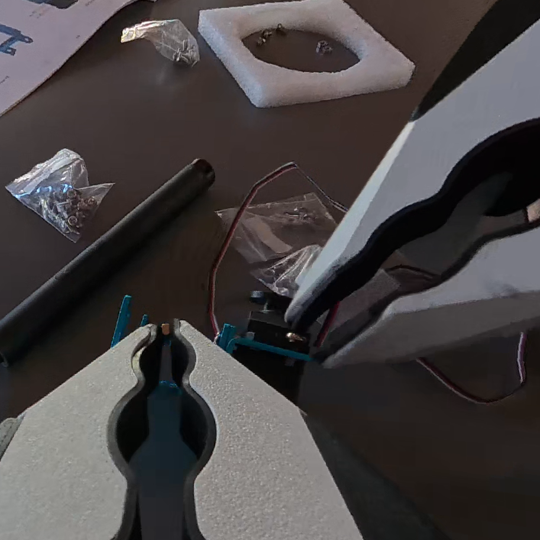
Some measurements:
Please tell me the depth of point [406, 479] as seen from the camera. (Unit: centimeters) around 18.1 cm
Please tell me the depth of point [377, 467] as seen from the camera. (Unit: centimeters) around 18.2 cm
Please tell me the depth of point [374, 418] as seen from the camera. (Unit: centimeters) around 19.7 cm
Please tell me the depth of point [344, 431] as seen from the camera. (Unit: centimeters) around 19.0 cm
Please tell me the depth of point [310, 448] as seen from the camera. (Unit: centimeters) around 8.6 cm
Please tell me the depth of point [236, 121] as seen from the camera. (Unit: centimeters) around 33.5 cm
